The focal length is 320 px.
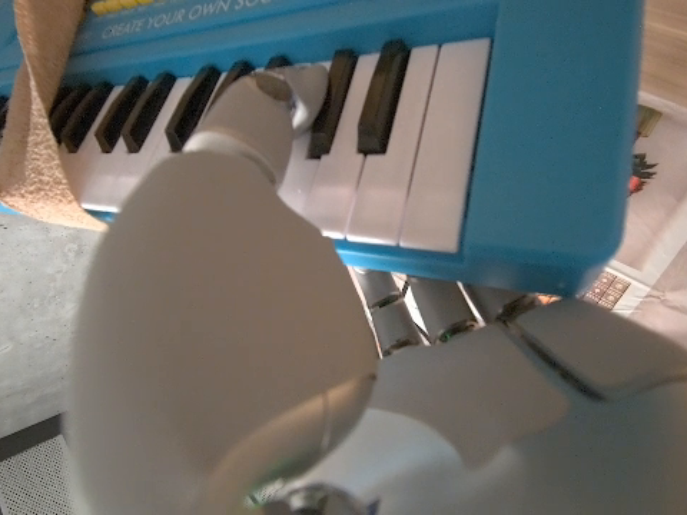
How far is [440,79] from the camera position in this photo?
9.1 cm

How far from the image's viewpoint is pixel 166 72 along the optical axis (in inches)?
5.24

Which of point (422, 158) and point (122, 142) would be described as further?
point (122, 142)

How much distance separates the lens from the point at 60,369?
1056mm

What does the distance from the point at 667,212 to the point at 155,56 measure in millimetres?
560

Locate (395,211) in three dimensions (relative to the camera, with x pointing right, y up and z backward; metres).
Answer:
(0.014, 0.011, -0.084)

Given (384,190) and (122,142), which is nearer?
(384,190)

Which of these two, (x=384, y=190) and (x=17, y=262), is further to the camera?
(x=17, y=262)

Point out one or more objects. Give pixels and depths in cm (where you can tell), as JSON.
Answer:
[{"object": "band", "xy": [42, 99]}, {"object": "white keys", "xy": [384, 183], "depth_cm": 8.7}]

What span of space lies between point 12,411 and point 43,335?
0.281 metres

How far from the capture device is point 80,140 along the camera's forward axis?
137mm

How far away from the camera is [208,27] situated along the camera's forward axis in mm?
127

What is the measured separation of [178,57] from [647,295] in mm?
566

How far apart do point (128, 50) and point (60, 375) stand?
131.5 centimetres

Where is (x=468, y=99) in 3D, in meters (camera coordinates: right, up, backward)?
(0.034, 0.039, -0.086)

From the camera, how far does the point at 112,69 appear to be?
0.140 meters

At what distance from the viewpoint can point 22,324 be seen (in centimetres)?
89.4

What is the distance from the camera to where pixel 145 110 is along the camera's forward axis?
0.416 ft
